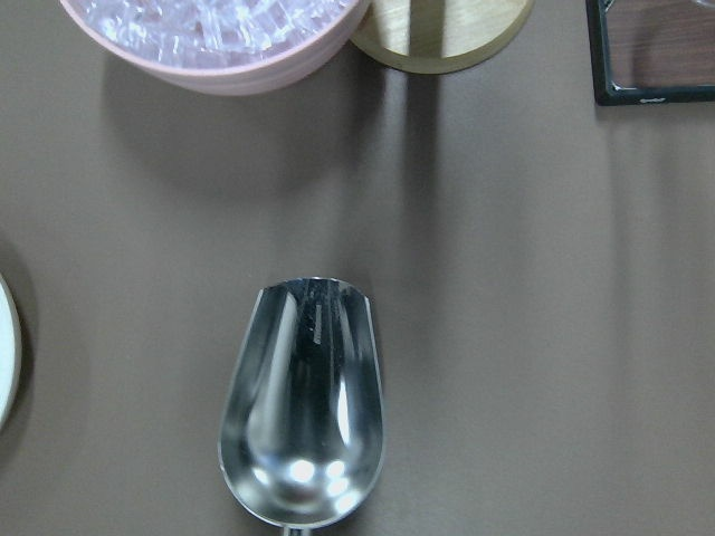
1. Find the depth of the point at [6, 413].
33.7 centimeters
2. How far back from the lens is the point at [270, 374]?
31.4 centimeters
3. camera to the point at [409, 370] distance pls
34.1 centimeters
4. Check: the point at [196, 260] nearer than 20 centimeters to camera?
No
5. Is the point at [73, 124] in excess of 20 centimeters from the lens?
Yes
